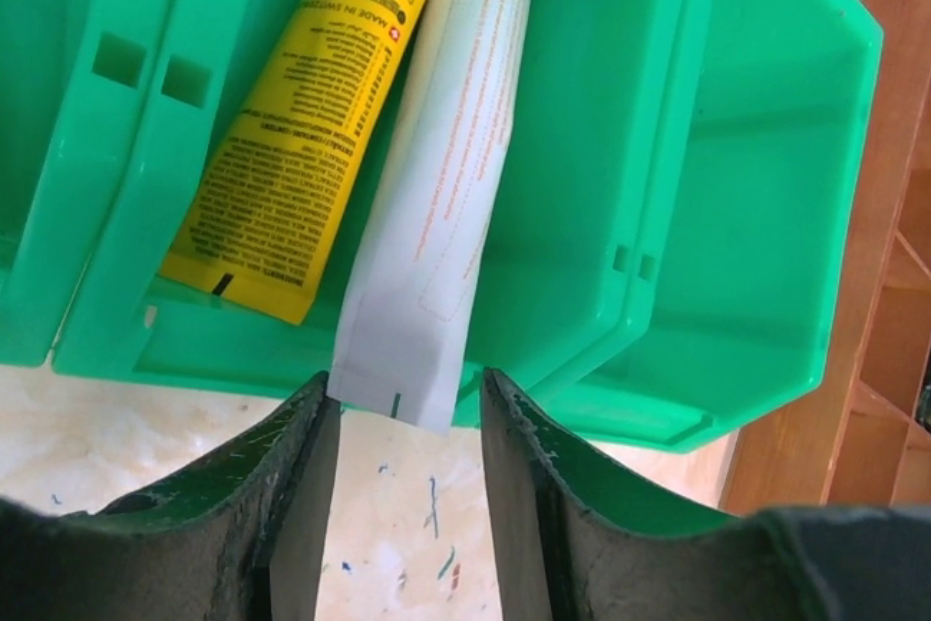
From the yellow toothpaste tube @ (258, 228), which vertical direction in the image leads to the green plastic compartmented bin @ (617, 20)? Say up or down. Format: JSON

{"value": "up"}

Can you say whether the gripper must move left to come in line with the green plastic compartmented bin @ (617, 20), which is not moving? Format: JSON

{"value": false}

With respect to the green plastic compartmented bin @ (617, 20), is the yellow toothpaste tube on the right or the left as seen in the photo? Format: JSON

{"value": "left"}

